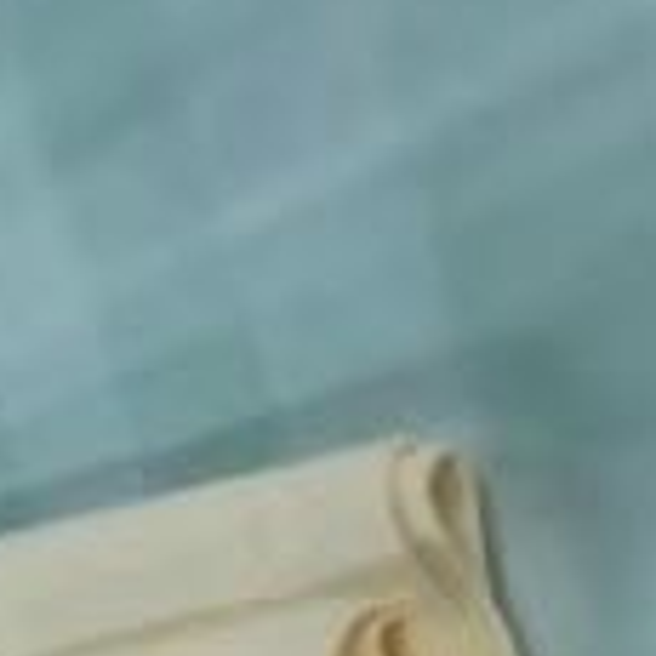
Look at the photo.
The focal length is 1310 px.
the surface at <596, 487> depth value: 198mm.
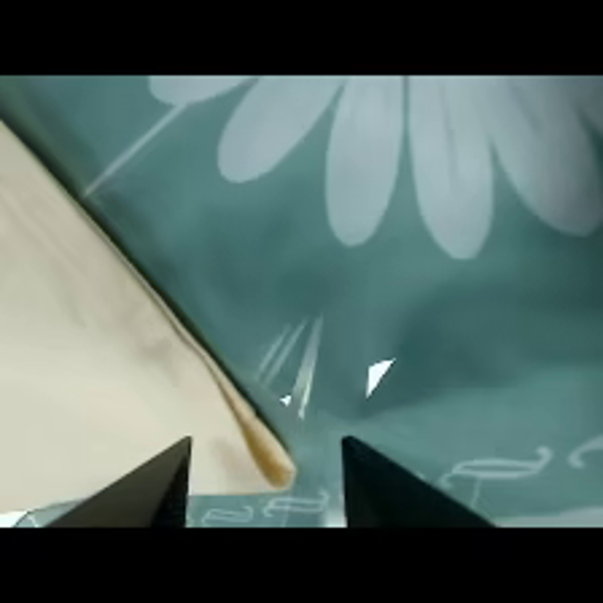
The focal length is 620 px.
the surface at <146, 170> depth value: 155mm.
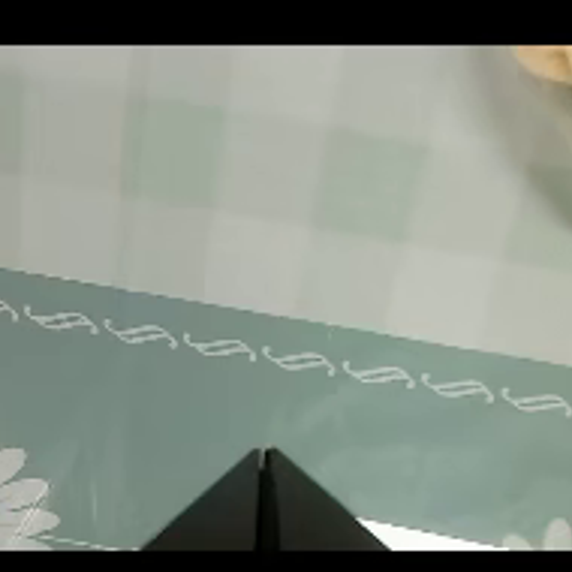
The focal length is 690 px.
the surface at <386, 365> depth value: 312mm.
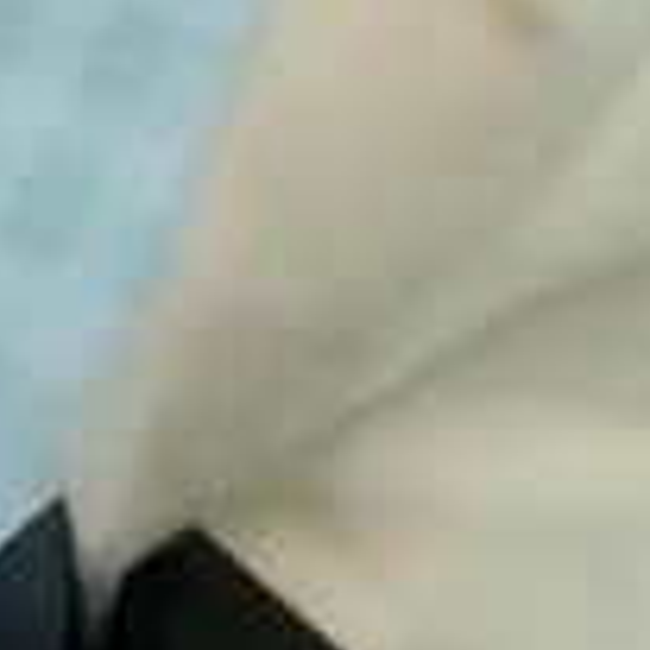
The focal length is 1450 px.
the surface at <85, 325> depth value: 599mm.
